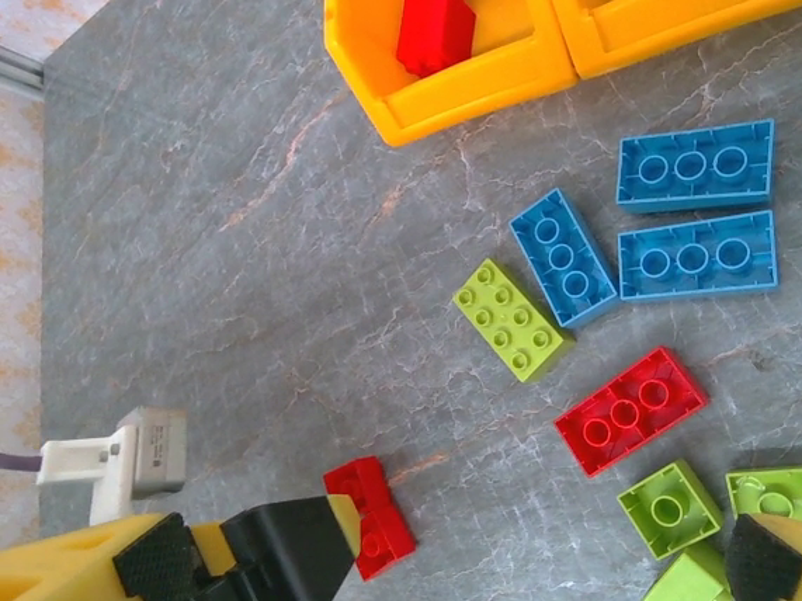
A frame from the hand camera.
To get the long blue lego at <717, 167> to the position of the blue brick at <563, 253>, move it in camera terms 2.3 inches to the left, 1.2 inches down and 1.7 inches forward.
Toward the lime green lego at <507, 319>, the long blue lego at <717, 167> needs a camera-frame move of 3.4 inches to the left, 2.5 inches down and 2.2 inches forward.
